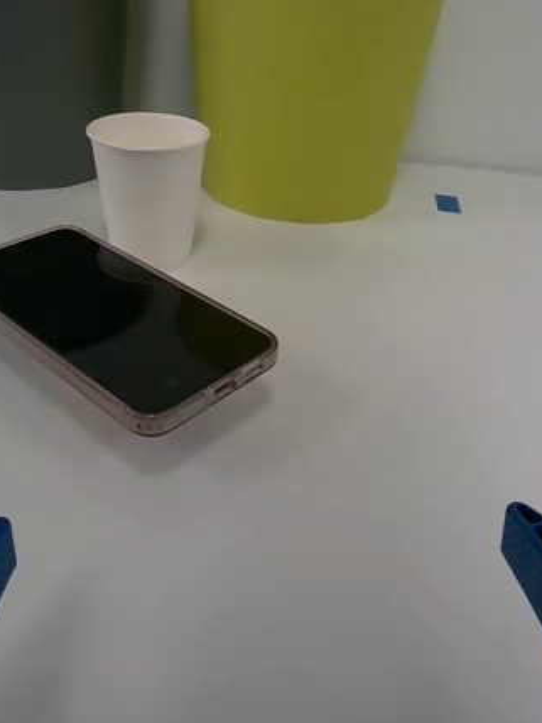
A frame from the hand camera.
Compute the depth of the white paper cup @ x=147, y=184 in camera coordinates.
0.370 meters
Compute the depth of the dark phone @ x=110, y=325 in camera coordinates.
0.294 meters
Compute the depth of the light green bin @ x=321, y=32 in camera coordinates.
0.409 meters
